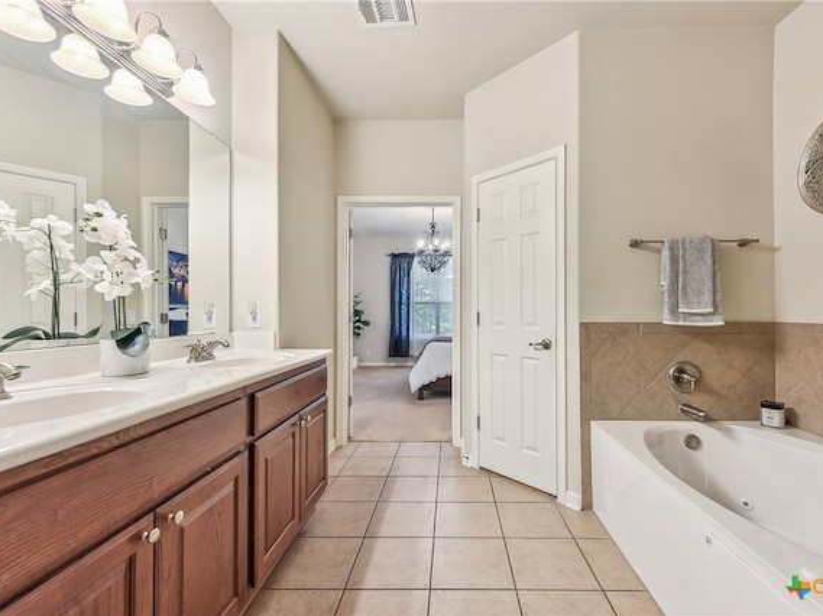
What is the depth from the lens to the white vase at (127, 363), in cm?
119.8
